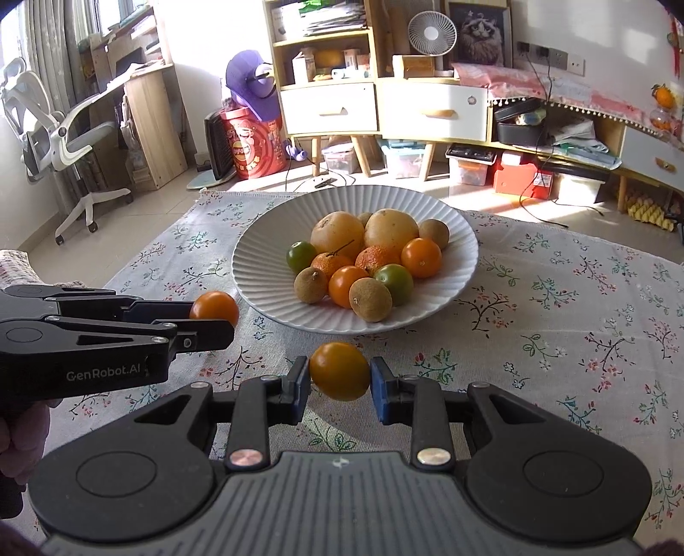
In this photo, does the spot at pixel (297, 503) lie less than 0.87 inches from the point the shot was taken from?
No.

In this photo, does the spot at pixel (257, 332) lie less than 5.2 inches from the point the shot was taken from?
No.

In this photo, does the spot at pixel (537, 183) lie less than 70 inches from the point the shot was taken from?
Yes.

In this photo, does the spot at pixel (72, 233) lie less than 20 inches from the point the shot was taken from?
No.

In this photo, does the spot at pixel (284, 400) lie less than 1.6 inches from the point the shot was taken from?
No.

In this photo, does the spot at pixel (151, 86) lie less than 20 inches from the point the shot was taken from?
No.

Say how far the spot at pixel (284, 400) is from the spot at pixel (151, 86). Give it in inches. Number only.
74.0

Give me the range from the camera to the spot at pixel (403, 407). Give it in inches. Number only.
3.7

